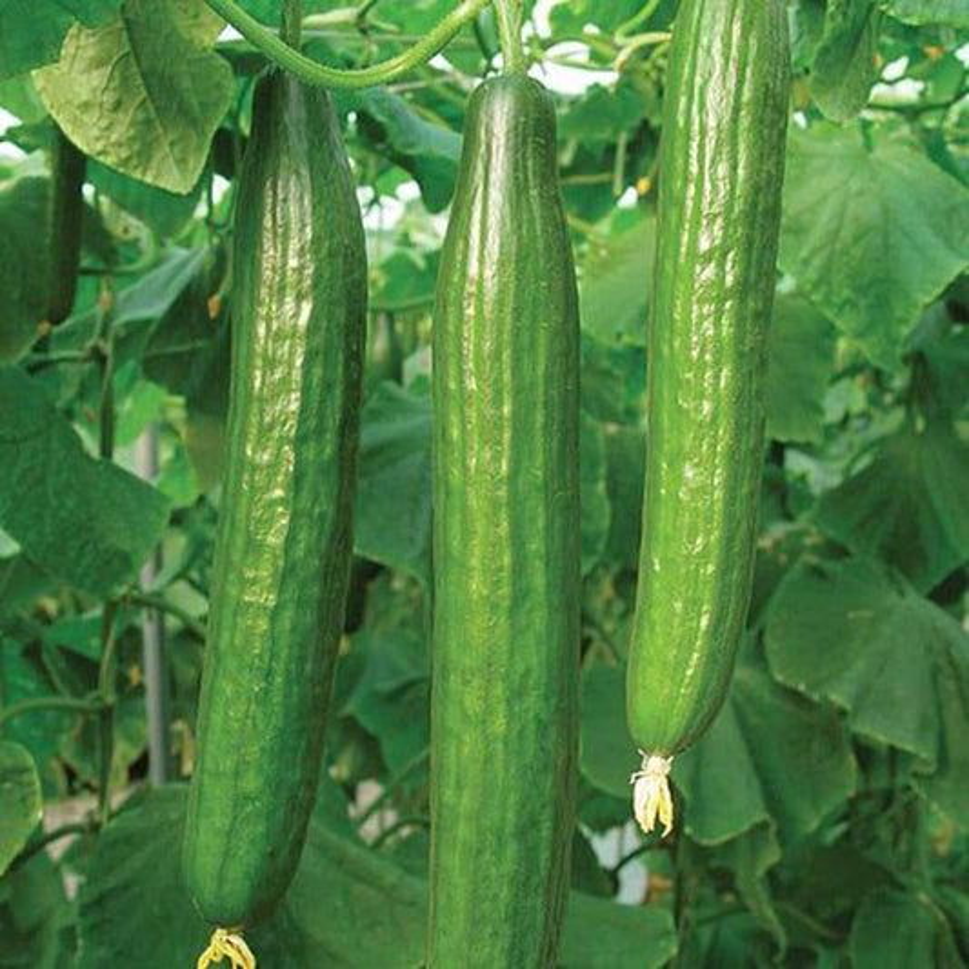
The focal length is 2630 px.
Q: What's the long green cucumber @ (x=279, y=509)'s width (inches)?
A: About 1.7 inches, judging by the image.
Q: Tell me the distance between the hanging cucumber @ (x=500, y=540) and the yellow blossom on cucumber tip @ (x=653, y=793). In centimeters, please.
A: About 10.5 centimeters, straight-line.
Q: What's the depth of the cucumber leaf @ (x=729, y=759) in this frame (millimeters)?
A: Roughly 1707 millimeters from the viewpoint.
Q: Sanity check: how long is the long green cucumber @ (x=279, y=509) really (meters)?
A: That's around 0.314 meters.
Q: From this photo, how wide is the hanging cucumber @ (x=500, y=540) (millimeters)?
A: My estimate is 49 millimeters.
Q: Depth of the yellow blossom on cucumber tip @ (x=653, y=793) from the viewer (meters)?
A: Close to 0.907 meters.
